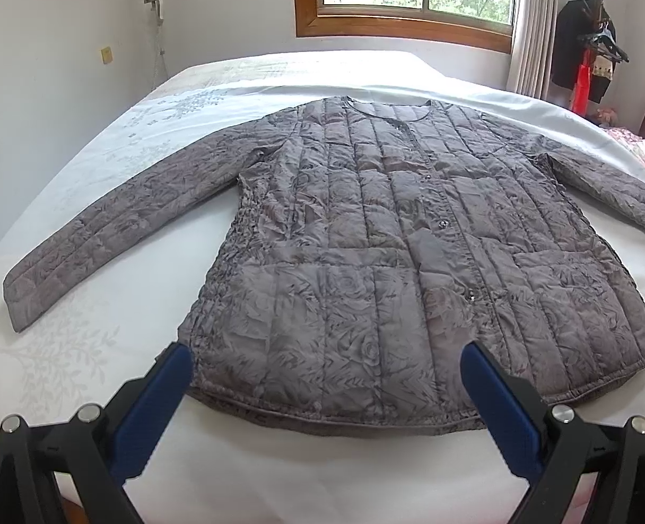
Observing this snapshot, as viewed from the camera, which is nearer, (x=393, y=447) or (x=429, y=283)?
(x=393, y=447)

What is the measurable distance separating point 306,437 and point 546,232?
1.023ft

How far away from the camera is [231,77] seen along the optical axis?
87.8 cm

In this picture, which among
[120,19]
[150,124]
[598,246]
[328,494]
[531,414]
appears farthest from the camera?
[120,19]

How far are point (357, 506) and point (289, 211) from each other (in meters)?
0.272

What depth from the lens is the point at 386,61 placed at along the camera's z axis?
962mm

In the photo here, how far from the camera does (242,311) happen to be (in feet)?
0.768

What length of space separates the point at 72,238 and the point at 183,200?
0.528 feet

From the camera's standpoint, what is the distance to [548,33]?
4.397ft

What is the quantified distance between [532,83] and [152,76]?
2.487 m

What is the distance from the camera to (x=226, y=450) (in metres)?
0.182

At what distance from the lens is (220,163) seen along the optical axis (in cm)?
41.2

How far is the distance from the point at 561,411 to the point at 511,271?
0.716ft

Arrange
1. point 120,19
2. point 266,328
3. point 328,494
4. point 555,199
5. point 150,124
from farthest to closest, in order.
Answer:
point 120,19 → point 150,124 → point 555,199 → point 266,328 → point 328,494

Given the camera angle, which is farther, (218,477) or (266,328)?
(266,328)

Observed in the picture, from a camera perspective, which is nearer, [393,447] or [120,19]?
[393,447]

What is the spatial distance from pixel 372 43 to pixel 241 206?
190.8 cm

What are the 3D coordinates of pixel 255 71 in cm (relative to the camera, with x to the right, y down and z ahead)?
(-21.8, -61.1, 90.7)

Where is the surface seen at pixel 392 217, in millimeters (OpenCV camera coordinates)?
(69, -43, 313)

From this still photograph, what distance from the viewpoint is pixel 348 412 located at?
0.605 ft

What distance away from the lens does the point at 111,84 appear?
4.198 ft

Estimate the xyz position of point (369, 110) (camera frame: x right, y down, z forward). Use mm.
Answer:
(87, -279, 552)

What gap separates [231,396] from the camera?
0.634 feet
